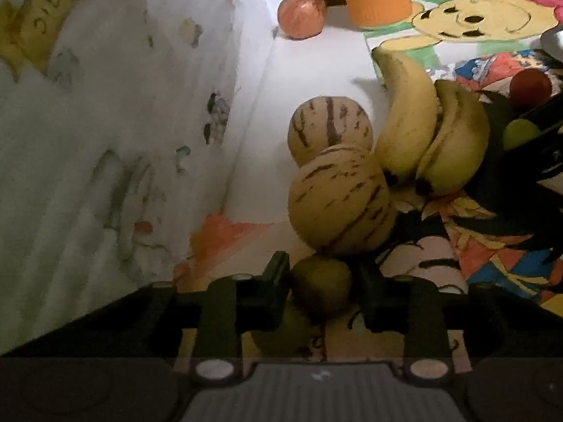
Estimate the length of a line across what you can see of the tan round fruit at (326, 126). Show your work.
Actual span ≈ 4.9 cm
Edge pixels: (287, 136), (368, 117)
Apparent span = √((368 - 287)² + (136 - 117)²) = 83 px
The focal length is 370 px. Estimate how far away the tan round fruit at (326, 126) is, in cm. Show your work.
Depth = focal length · actual span / apparent span = 370 · 4.9 / 83 = 21.8 cm
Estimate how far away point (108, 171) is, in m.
0.104
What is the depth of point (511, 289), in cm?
14.0
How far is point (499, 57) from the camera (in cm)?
27.9
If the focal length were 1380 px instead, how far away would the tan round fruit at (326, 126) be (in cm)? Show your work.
Depth = focal length · actual span / apparent span = 1380 · 4.9 / 83 = 81.5 cm
